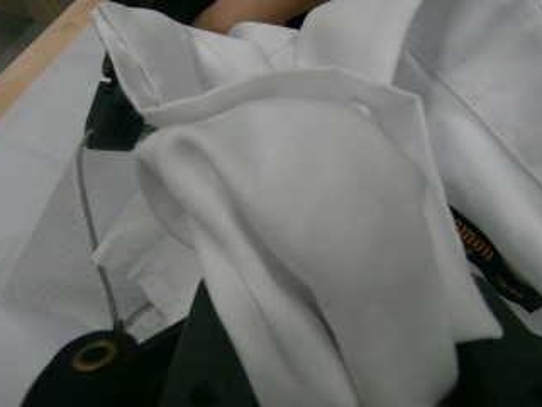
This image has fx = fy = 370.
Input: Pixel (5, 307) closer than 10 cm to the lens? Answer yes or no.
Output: No.
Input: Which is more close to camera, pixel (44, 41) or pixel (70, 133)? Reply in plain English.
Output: Measured from the camera, the closer of pixel (44, 41) and pixel (70, 133) is pixel (70, 133).
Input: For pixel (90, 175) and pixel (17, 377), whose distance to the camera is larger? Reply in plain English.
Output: Seen from the camera, of pixel (90, 175) and pixel (17, 377) the further one is pixel (90, 175).
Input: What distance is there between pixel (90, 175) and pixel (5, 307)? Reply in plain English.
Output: The real-world distance between pixel (90, 175) and pixel (5, 307) is approximately 13.6 cm.
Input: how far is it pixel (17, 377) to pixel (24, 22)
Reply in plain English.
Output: Pixel (24, 22) lies at a distance from pixel (17, 377) of about 171.0 cm.
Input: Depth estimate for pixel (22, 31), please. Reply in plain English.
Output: Pixel (22, 31) sits 150.0 cm from the camera.
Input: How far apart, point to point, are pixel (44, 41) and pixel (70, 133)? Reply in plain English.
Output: Between pixel (44, 41) and pixel (70, 133), the distance is 20.2 cm.
